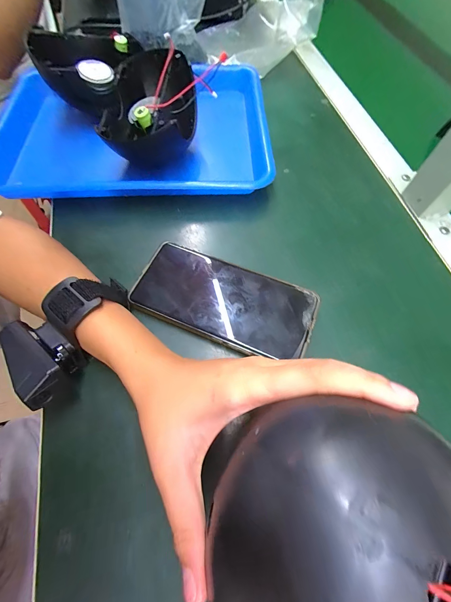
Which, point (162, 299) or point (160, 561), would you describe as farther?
point (162, 299)

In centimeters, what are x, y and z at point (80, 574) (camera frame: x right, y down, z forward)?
(-9.4, 17.8, 17.2)

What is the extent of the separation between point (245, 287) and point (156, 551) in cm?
20.1

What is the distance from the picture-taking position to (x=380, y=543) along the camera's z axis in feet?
0.25

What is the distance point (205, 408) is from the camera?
0.14 meters

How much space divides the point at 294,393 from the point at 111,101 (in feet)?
1.29

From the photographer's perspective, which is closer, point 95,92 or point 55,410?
point 55,410

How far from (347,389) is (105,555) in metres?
0.19

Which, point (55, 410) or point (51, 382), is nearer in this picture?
point (51, 382)

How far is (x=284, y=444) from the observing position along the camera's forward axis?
118 millimetres

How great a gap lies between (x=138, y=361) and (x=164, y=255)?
4.86 inches

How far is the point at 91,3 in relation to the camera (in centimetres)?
59.7

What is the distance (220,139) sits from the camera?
0.35 metres

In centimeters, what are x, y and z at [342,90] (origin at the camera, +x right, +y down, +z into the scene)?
(23.0, -41.4, 52.2)

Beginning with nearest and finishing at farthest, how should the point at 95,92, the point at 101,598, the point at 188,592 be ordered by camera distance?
1. the point at 188,592
2. the point at 101,598
3. the point at 95,92

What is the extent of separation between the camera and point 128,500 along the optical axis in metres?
0.19

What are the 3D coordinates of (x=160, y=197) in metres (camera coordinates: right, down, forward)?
(-0.075, -0.120, 0.308)

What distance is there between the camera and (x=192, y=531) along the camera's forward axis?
11.9 centimetres

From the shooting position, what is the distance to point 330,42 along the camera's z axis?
750 millimetres

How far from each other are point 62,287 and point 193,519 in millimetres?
167

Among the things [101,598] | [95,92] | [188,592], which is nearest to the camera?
[188,592]

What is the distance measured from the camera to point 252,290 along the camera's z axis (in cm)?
24.4

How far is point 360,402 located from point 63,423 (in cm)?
21.1
